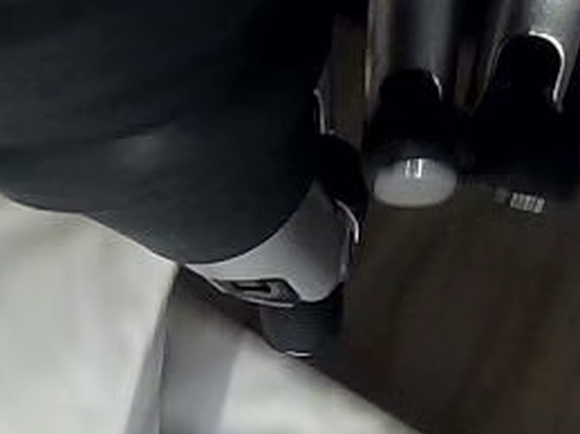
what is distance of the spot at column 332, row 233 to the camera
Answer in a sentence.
It's 107 mm away.
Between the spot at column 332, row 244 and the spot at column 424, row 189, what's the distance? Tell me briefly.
Approximately 22 mm.
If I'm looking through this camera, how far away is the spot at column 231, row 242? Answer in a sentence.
The depth is 79 mm.
